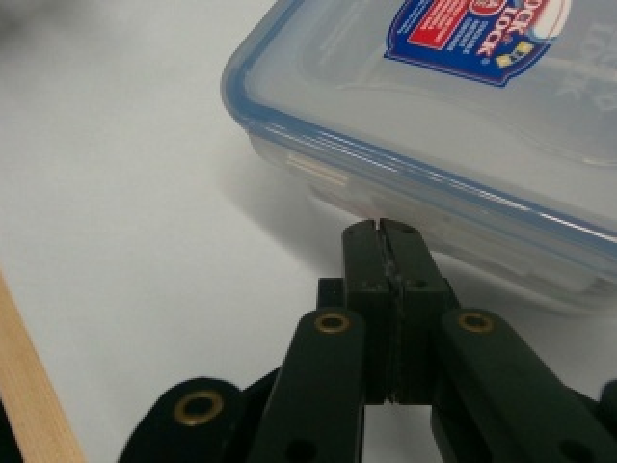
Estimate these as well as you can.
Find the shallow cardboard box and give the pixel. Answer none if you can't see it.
none

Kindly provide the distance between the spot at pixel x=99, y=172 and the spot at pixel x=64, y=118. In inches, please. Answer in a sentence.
The distance of the spot at pixel x=99, y=172 from the spot at pixel x=64, y=118 is about 2.0 inches.

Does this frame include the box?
Yes

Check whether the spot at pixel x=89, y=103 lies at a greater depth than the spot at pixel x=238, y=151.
Yes

